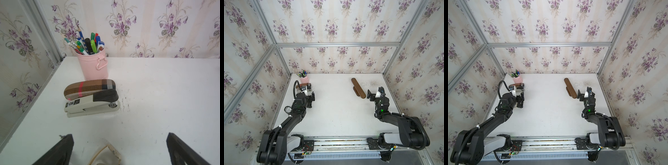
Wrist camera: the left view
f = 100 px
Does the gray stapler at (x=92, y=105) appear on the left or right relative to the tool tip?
left
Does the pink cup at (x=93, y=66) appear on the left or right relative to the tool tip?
left
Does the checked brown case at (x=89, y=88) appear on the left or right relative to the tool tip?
left
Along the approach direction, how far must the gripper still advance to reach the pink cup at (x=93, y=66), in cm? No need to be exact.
22 cm
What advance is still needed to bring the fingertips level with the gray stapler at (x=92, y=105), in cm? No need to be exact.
14 cm
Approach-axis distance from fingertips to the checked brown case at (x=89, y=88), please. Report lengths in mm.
185 mm
